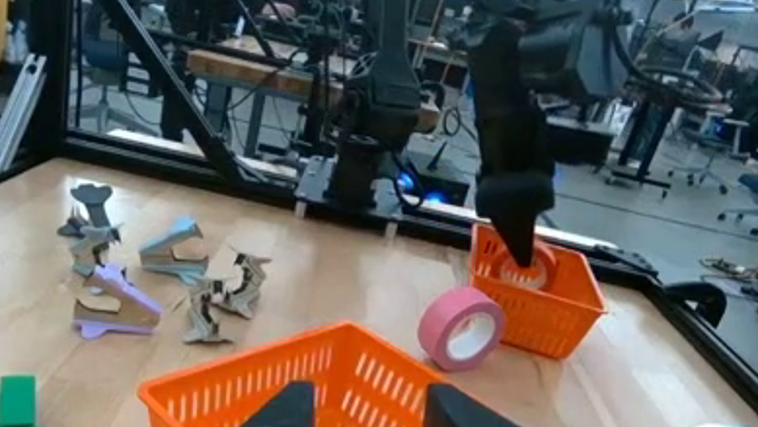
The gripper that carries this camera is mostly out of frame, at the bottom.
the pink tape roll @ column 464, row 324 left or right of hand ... right
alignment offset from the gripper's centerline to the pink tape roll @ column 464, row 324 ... right: 10.0 centimetres, then down: 12.4 centimetres
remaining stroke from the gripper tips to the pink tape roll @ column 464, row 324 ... 34.2 centimetres
